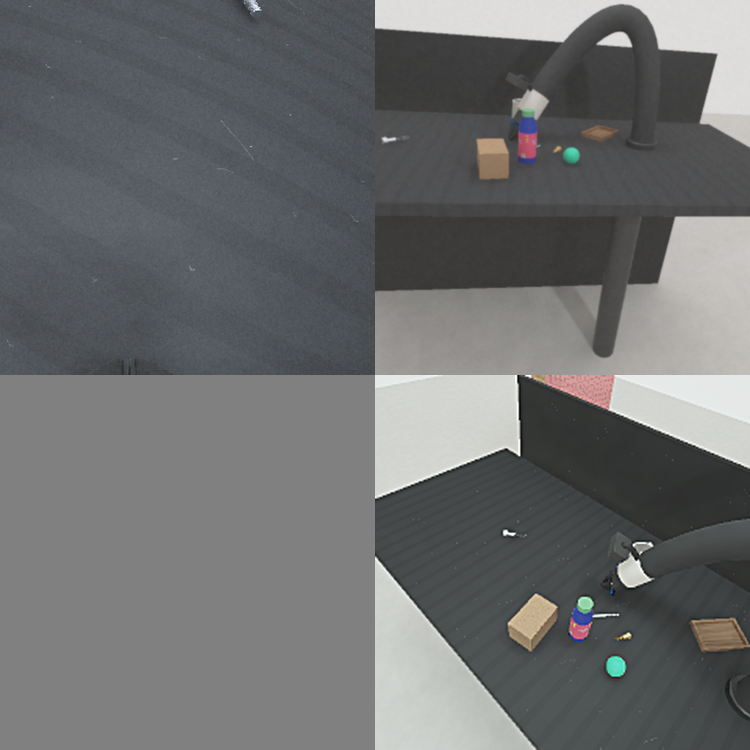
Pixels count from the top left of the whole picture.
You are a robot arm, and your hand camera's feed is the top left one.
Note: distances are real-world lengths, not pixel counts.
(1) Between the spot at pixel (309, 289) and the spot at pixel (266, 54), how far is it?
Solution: 176 millimeters
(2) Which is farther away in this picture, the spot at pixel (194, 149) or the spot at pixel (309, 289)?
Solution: The spot at pixel (194, 149)
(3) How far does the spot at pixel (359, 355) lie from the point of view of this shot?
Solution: 159 millimeters
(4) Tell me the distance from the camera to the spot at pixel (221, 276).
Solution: 164 millimeters
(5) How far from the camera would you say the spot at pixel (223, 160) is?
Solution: 198 millimeters
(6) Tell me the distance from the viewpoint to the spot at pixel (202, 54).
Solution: 243 millimeters
